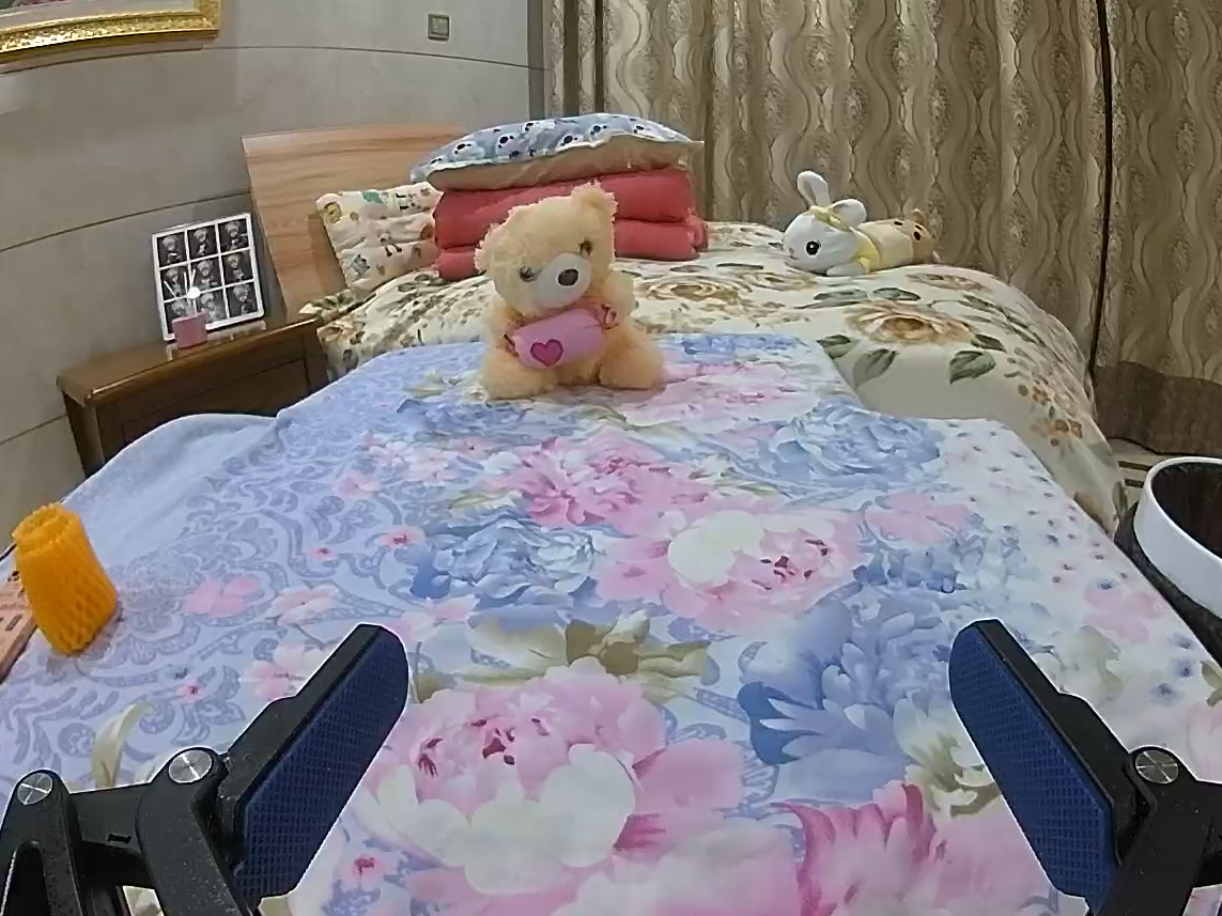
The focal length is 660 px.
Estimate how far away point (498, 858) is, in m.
0.187
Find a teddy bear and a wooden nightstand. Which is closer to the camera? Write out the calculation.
Teddy bear: pixel (558, 326), depth ≈ 60.7 cm
Wooden nightstand: pixel (125, 394), depth ≈ 84.3 cm
Depths: 60.7 < 84.3
Closer: teddy bear
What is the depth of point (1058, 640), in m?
0.276
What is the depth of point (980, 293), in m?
1.034
